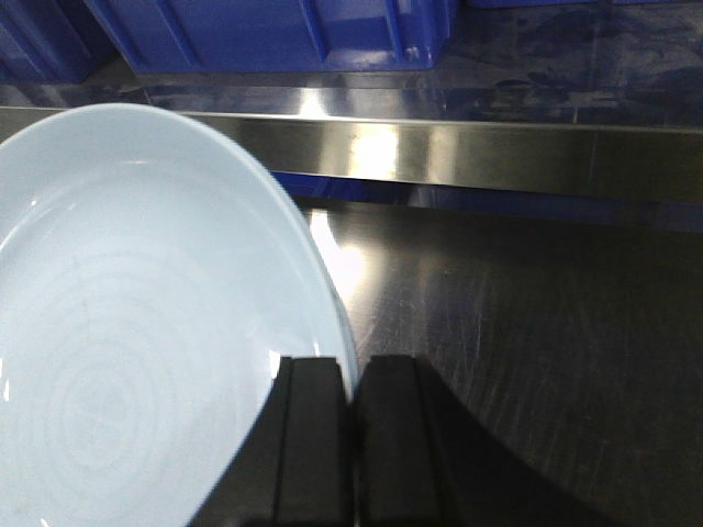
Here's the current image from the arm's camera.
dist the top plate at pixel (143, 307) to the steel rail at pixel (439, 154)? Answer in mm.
254

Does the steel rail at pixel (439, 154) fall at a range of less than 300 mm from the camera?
No.

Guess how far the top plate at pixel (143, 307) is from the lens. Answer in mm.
175

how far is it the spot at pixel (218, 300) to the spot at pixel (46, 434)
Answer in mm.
67

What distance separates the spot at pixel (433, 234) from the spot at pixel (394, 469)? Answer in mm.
400

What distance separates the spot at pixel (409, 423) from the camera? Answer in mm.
89

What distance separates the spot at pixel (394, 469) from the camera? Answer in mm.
79

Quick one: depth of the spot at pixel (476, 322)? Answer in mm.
400

